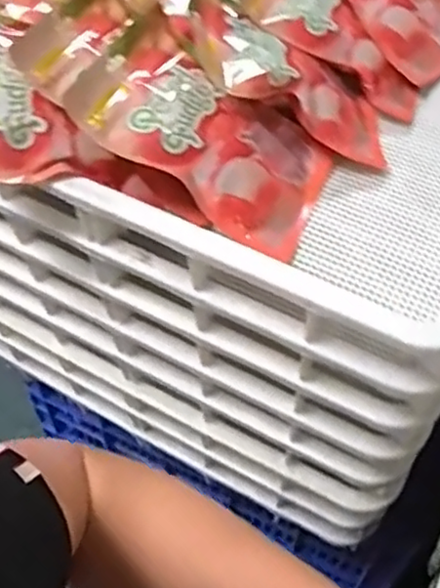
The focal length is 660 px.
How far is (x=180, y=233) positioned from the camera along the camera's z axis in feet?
1.62

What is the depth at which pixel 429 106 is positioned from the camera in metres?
0.64

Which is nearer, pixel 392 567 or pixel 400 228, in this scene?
pixel 400 228

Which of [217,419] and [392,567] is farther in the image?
[392,567]

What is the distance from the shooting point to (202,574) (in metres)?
0.40

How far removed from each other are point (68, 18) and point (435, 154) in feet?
1.14

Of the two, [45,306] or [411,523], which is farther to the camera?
[411,523]

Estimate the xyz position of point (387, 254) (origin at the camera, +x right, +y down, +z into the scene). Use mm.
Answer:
(140, -33, 540)

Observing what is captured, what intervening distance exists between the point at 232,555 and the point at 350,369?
168 millimetres

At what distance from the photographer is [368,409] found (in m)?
0.54

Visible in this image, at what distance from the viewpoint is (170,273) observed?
545 millimetres

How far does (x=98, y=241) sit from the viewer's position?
567mm

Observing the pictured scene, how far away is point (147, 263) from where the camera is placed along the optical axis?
556 millimetres

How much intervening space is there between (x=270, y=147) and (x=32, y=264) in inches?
11.24

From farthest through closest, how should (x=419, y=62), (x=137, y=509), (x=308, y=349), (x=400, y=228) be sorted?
(x=419, y=62) → (x=400, y=228) → (x=308, y=349) → (x=137, y=509)

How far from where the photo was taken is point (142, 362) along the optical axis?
714mm

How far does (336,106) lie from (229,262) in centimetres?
21.1

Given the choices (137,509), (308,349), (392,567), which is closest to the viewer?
(137,509)

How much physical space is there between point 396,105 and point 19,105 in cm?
35.4

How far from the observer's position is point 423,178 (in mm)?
582

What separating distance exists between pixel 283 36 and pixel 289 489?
47.8 cm

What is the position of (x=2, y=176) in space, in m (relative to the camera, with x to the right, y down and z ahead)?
(-0.167, -0.091, 0.517)

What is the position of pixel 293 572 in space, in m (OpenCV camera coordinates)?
(0.042, 0.158, 0.383)
